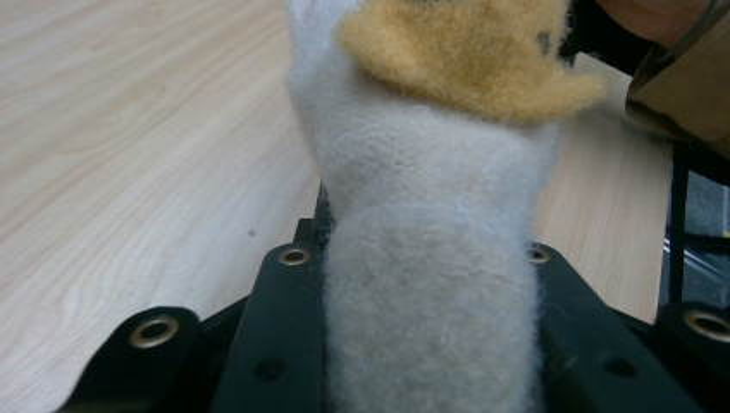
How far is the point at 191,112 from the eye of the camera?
0.251 metres

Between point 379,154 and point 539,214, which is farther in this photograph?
point 539,214

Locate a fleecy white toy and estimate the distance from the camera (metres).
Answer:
[431,258], 0.061 metres

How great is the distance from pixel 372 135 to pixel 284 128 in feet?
0.656

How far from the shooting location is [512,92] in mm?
72

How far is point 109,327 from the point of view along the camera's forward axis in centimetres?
17.5

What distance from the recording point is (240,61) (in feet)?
0.937

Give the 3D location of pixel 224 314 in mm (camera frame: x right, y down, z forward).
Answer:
(-29, 22, 77)

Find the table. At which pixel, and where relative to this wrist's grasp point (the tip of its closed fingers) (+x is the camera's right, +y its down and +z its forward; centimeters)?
[129, 129], offset (-15.4, -4.4, 12.7)

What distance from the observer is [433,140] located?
0.229 ft

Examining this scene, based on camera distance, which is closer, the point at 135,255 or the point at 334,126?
the point at 334,126

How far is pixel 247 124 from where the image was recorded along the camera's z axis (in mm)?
254

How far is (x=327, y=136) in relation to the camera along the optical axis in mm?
78

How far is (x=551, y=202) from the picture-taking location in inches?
10.52

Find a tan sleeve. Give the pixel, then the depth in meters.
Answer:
[680, 95], 0.267 meters

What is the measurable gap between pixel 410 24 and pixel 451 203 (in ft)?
0.115

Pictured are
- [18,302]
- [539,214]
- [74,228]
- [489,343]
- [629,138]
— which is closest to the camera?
[489,343]

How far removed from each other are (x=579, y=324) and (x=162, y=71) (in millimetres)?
296

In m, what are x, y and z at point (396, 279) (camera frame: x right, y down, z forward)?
(0.005, 0.012, 0.062)

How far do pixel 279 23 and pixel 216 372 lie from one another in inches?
12.45
